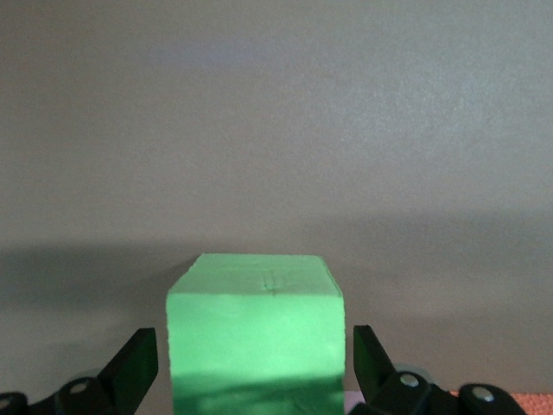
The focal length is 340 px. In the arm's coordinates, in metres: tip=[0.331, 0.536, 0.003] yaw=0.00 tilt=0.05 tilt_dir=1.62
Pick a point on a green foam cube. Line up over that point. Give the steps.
Green foam cube: pixel (255, 334)
Spot straight below the gripper: (256, 330)
Gap right in the image ≈ 0.003 m
Gap up in the image ≈ 0.025 m
Image right, in the arm's axes = (cos(yaw), sin(yaw)) = (cos(0.00), sin(0.00)) = (1.000, 0.000)
Image up, in the arm's axes = (-sin(yaw), cos(yaw)) = (0.000, 1.000)
Move = gap right · image right + gap up · image up = 0.003 · (1.000, 0.000) + 0.025 · (0.000, 1.000) = (0.003, 0.025) m
Goal = tip + move = (0.331, 0.536) + (0.003, 0.025) = (0.334, 0.561) m
Length of the move = √(0.003² + 0.025²) = 0.025 m
Already lined up (within 0.02 m)? 0.025 ≥ 0.02, so no
